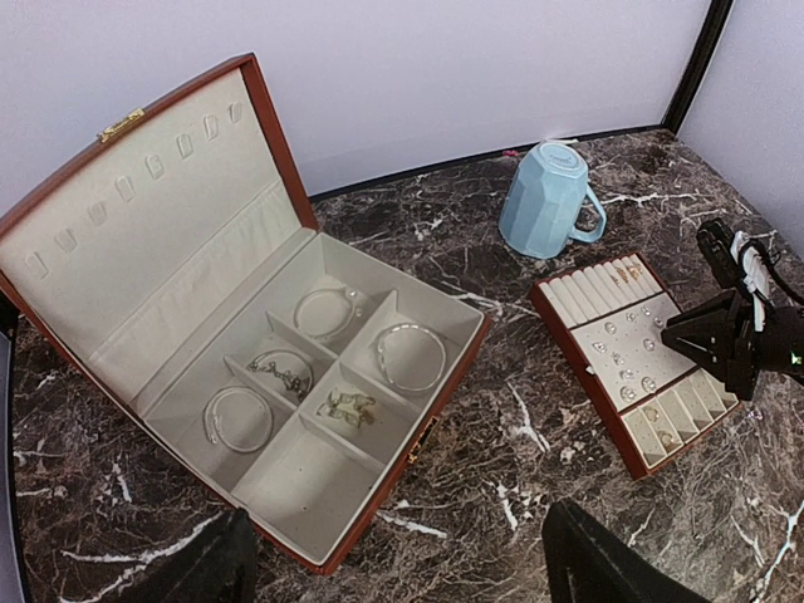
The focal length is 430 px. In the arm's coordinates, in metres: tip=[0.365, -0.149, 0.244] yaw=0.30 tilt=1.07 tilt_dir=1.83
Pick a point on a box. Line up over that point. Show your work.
Box: at (292, 364)
Spot straight below the gripper: (383, 568)
Gap right in the picture ≈ -0.079 m
Gap up in the picture ≈ 0.168 m
Picture right, in the arm's axes = (cos(yaw), sin(yaw)) = (cos(0.30), sin(0.30)) = (0.955, 0.296)
Picture up, in the arm's axes = (-sin(yaw), cos(yaw)) = (-0.296, 0.955)
Move = gap right × picture right + gap up × picture up = -0.079 × (0.955, 0.296) + 0.168 × (-0.296, 0.955) = (-0.125, 0.137) m
New position = tip + move = (0.365, -0.149) + (-0.125, 0.137) = (0.240, -0.012) m
Length of the move = √((-0.125)² + 0.137²) = 0.185 m
Lined up before the move (within 0.02 m)? 0.185 ≥ 0.02, so no
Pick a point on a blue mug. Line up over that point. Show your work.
Blue mug: at (548, 191)
Spot straight below the gripper: (383, 568)
Gap right in the picture ≈ 0.157 m
Gap up in the picture ≈ 0.308 m
Picture right, in the arm's axes = (cos(yaw), sin(yaw)) = (cos(0.30), sin(0.30)) = (0.955, 0.296)
Picture up, in the arm's axes = (-sin(yaw), cos(yaw)) = (-0.296, 0.955)
Move = gap right × picture right + gap up × picture up = 0.157 × (0.955, 0.296) + 0.308 × (-0.296, 0.955) = (0.059, 0.341) m
New position = tip + move = (0.365, -0.149) + (0.059, 0.341) = (0.424, 0.192) m
Length of the move = √(0.059² + 0.341²) = 0.346 m
Lined up before the move (within 0.02 m)? 0.346 ≥ 0.02, so no
